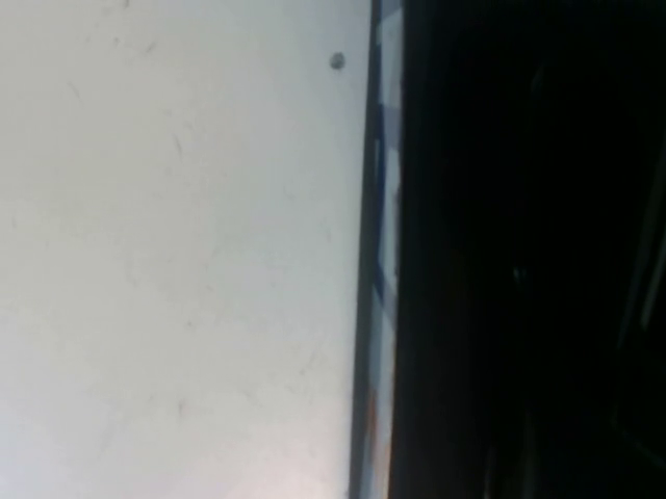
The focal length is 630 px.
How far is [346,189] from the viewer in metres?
0.14

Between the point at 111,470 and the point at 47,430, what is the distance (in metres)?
0.02

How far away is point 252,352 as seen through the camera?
15.0cm

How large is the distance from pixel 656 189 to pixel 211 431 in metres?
0.11

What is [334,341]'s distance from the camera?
150mm

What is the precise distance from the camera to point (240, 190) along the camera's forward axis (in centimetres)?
14.0

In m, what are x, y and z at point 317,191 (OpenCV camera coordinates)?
(-0.003, -0.016, 0.140)

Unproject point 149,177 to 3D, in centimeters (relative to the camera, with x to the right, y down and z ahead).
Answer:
(-4.0, -1.9, 14.0)

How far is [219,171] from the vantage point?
13.9 centimetres

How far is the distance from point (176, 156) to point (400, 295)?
58mm

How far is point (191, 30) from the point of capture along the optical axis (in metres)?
0.13

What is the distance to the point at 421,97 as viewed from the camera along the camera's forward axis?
12.1 centimetres

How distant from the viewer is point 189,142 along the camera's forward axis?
0.14 meters

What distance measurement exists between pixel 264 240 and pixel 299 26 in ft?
0.15

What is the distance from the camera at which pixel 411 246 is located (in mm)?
125

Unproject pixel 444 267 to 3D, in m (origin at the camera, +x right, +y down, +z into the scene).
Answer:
(0.023, 0.001, 0.125)

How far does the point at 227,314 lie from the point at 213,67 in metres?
0.06

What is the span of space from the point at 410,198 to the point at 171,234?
55mm
